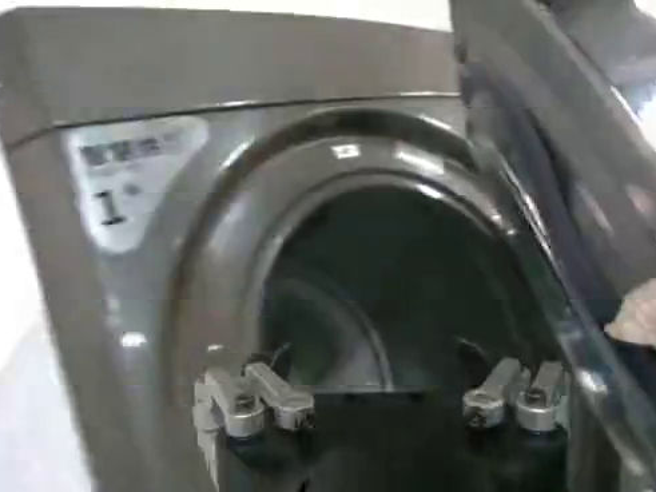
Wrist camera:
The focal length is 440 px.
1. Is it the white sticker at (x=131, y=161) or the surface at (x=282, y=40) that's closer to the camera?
The white sticker at (x=131, y=161), by the look of it.
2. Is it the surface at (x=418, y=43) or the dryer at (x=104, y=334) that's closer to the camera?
The dryer at (x=104, y=334), by the look of it.
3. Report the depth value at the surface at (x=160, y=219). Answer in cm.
Maybe 40.0 cm.
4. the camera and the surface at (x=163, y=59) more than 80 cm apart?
no
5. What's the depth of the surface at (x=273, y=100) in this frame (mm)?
That's 497 mm.
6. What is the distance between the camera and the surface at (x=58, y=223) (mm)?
Roughly 382 mm from the viewpoint.
